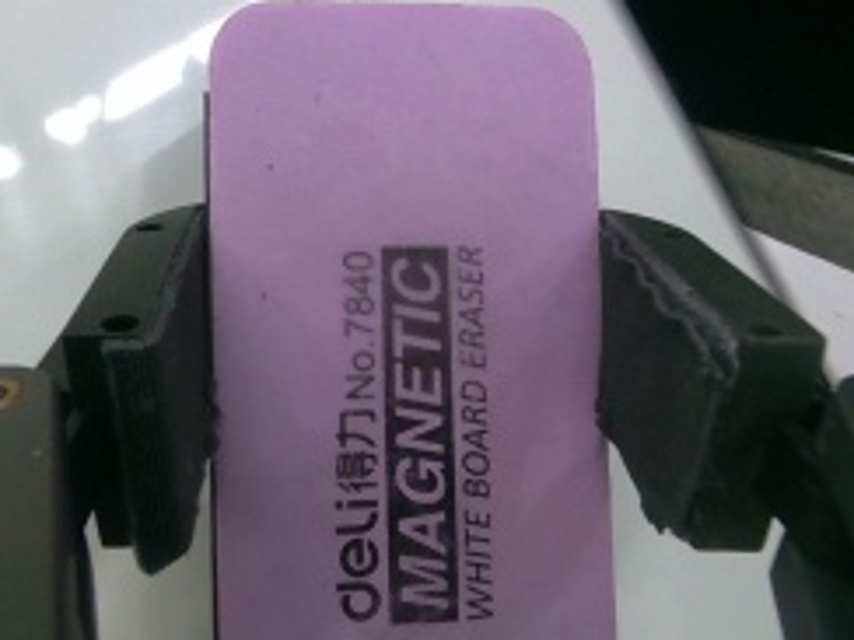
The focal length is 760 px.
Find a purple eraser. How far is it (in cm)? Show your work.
Location: (418, 599)
Edge pixels: (220, 384), (598, 379)
Apparent size = sqrt((598 - 220)^2 + (384 - 379)^2) = 378 px
Actual size: about 5.2 cm
Depth = focal length * actual size / apparent size = 760 * 5.2 / 378 = 10.5 cm
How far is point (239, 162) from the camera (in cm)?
10.1
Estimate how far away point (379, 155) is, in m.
0.103
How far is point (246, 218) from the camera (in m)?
0.101
